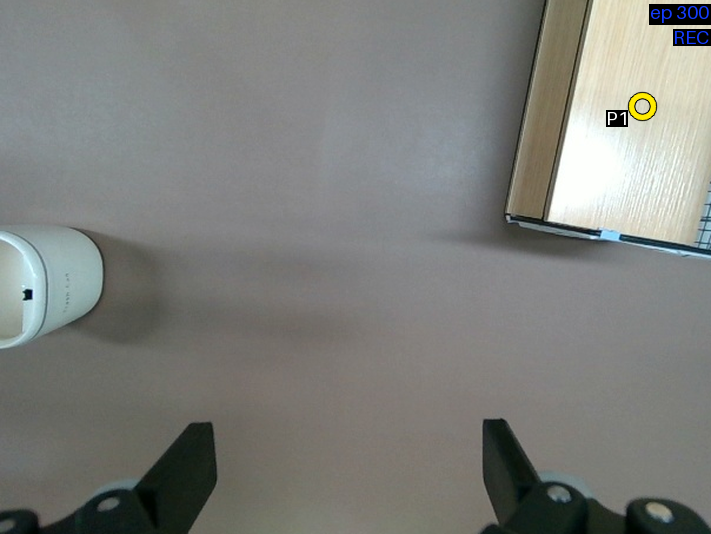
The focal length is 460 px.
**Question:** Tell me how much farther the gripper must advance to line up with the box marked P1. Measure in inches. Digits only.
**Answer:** 11.6

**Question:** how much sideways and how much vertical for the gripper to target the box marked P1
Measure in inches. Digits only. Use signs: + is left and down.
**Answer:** -10.0, -6.4

